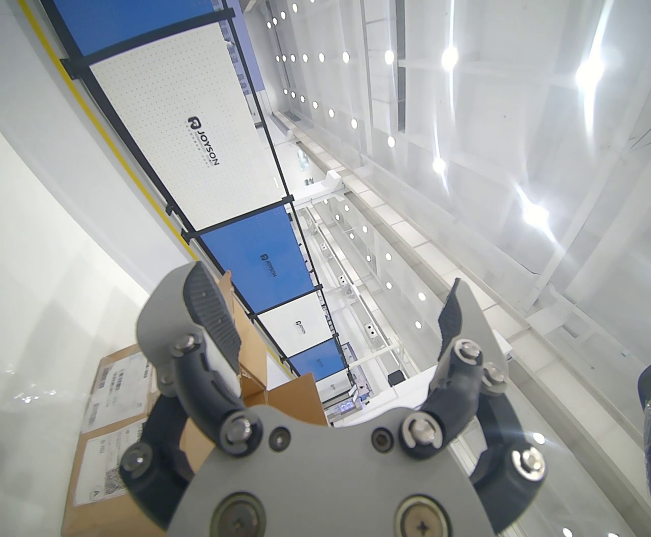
Operator: Pick the nearer of the spot at (582, 225) and the spot at (240, 220).
Robot: spot at (240, 220)
Operator: Estimate how far the spot at (582, 225) lies from the spot at (241, 189) in the physical scene. Give it in m. Number only.
Robot: 7.46
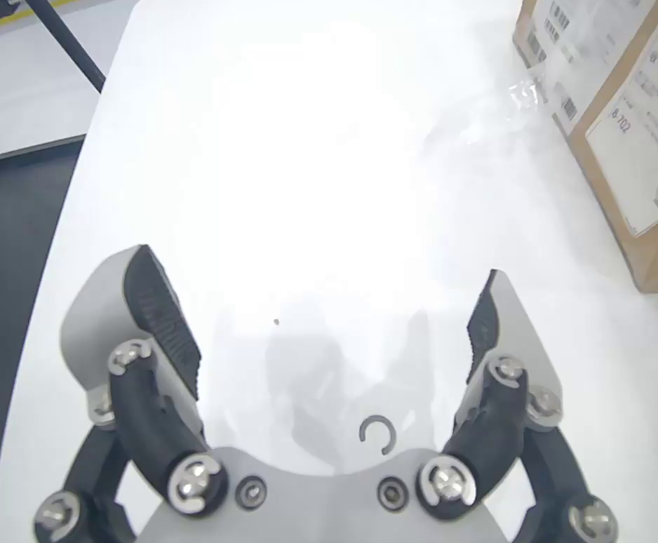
Operator: Pick the nearer of the spot at (591, 216) and the spot at (632, 535).
Robot: spot at (632, 535)
Operator: Estimate how far the spot at (222, 210) lies from the spot at (591, 216) in the physical scene. Give it in m. Number only.
Robot: 0.24
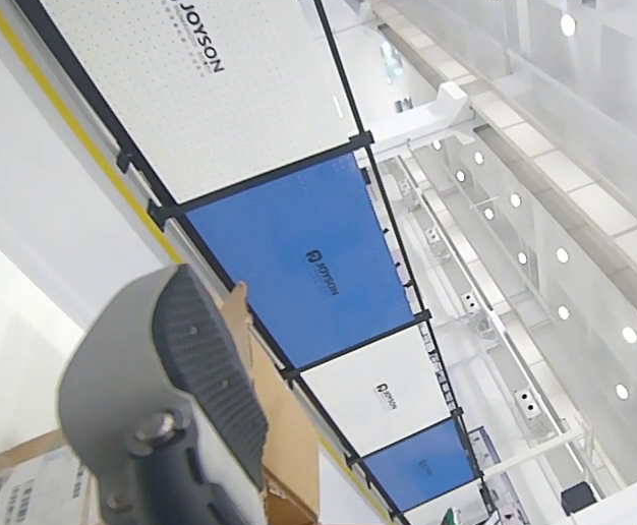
Operator: Pick the nearer of the spot at (323, 195) and the spot at (402, 83).
Robot: spot at (323, 195)
Operator: Estimate how far the spot at (323, 195) lies from the spot at (338, 514) in the physical scene. Give it in m. Number only.
Robot: 2.32
